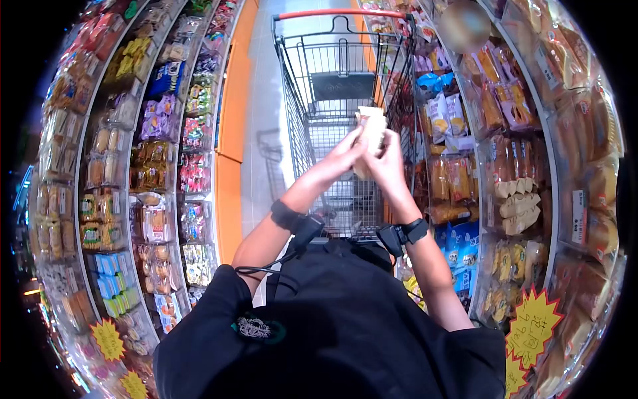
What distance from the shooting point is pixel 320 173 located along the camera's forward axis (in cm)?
34.4

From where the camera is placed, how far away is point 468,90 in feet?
1.32

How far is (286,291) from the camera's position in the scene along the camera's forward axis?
13.45 inches

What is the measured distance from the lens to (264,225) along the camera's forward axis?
0.35 metres

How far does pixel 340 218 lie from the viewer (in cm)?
147.4

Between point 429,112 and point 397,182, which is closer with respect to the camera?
point 397,182

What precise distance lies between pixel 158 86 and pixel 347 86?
95.0 cm

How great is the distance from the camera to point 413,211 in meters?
0.33

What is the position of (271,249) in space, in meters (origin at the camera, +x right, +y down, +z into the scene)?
(-0.087, 0.084, 0.355)

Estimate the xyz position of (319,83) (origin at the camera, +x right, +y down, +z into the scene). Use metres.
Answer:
(-0.002, -0.493, 0.737)

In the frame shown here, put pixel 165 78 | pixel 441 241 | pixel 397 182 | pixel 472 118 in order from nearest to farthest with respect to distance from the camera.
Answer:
pixel 397 182, pixel 472 118, pixel 441 241, pixel 165 78

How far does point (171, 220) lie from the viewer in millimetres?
818

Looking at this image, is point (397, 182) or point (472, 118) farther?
point (472, 118)

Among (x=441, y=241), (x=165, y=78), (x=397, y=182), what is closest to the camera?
(x=397, y=182)

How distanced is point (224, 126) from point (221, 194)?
0.46 m

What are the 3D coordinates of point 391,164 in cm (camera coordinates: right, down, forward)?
(12.9, -6.9, 34.6)

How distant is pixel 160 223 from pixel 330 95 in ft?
3.20

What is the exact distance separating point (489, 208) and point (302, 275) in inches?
18.67

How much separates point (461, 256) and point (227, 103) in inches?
59.72

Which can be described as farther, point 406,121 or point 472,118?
point 406,121

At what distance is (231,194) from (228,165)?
19.7cm

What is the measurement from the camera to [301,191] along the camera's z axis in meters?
0.35

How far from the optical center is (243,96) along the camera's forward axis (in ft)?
4.45
